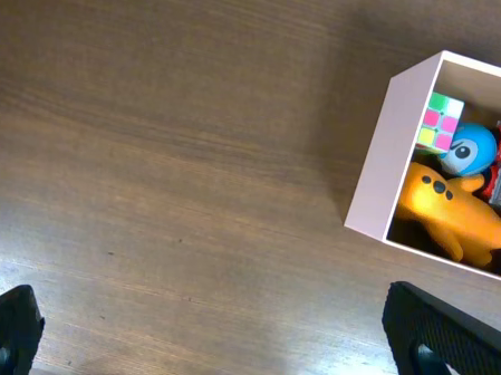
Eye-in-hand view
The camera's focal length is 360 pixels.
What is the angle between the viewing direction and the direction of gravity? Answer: 5 deg
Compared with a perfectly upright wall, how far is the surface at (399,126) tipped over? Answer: 0 deg
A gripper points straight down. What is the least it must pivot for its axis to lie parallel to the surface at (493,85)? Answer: 4 deg
